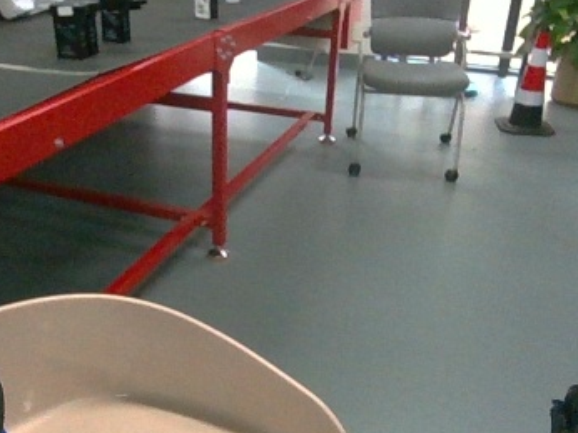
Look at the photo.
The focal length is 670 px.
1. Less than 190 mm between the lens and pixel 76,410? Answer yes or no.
No.
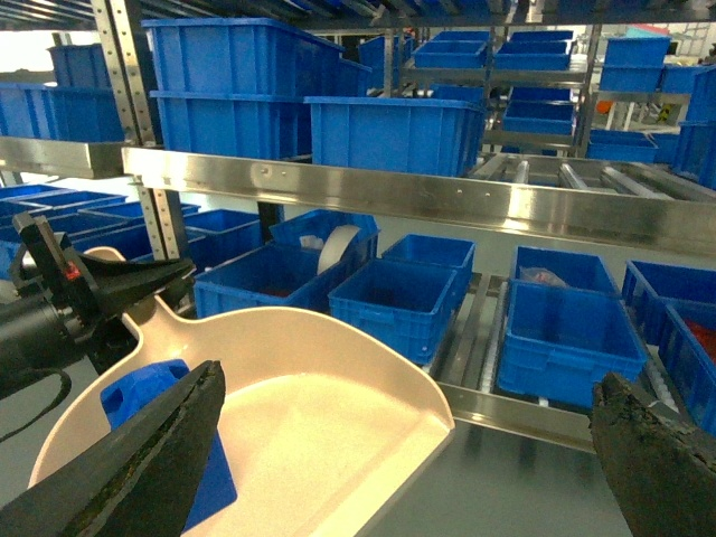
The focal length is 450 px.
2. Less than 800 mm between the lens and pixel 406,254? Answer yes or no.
No.
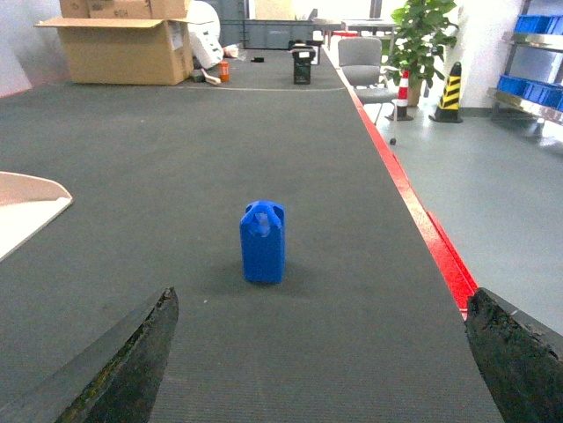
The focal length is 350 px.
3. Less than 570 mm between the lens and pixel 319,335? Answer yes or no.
Yes.
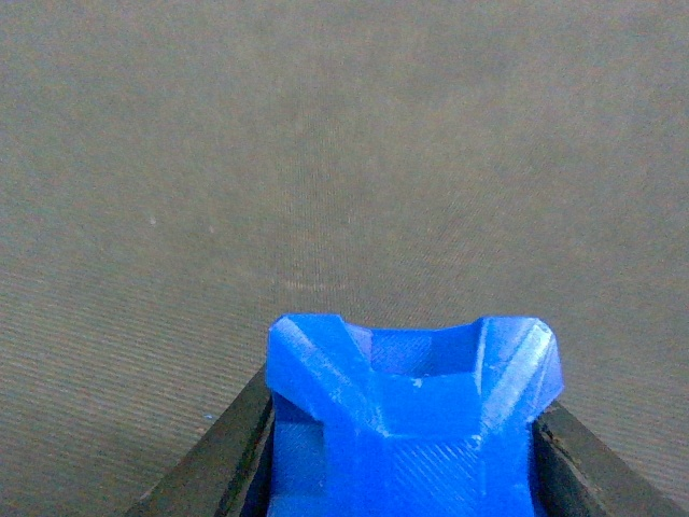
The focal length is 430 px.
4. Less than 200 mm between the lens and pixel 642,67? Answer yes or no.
No.
